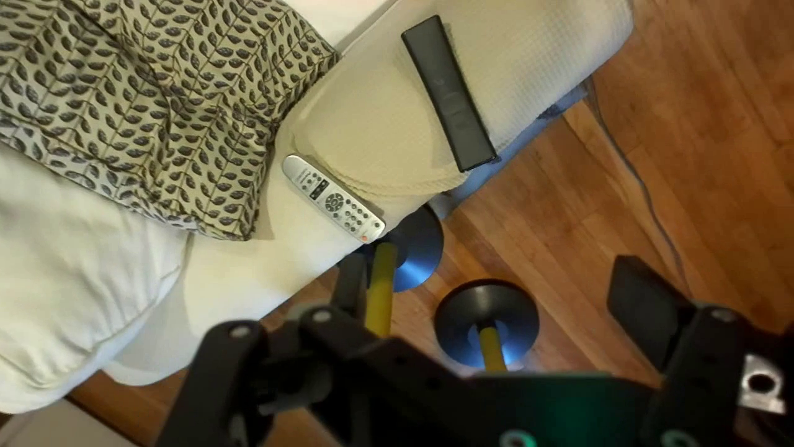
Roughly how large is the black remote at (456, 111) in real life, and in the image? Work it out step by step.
Physical span ≈ 18.7 cm
Opposite edges: (419, 24), (480, 165)
Apparent span = √((480 − 419)² + (165 − 24)²) = 154 px
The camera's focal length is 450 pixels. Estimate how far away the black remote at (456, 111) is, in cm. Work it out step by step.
Depth = focal length × physical span ÷ apparent span = 450 × 18.7 ÷ 154 = 54.6 cm
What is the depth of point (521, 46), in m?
0.563
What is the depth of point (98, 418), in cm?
171.2
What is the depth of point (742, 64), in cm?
116.3
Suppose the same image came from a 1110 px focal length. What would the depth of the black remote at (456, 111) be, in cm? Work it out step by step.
Depth = focal length × physical span ÷ apparent span = 1110 × 18.7 ÷ 154 = 134.8 cm
